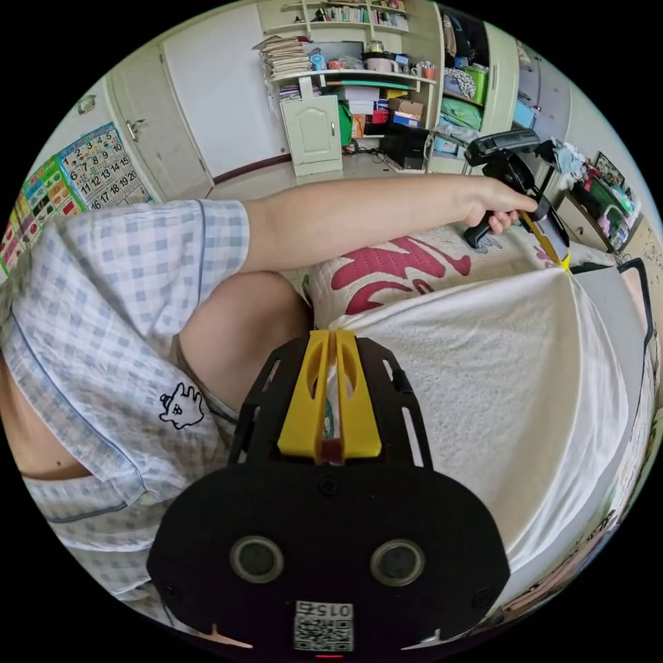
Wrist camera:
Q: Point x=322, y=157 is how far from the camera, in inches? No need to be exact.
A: 51
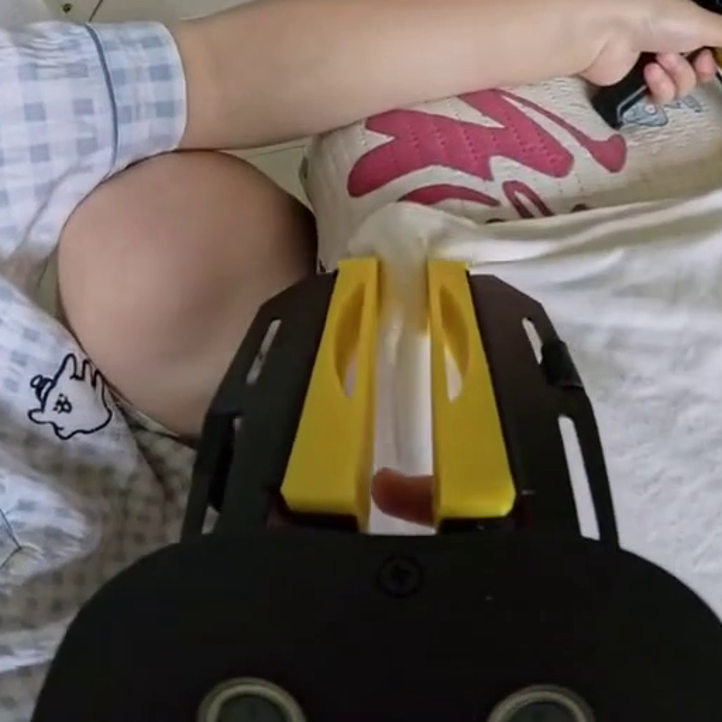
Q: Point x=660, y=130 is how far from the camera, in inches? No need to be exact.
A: 7
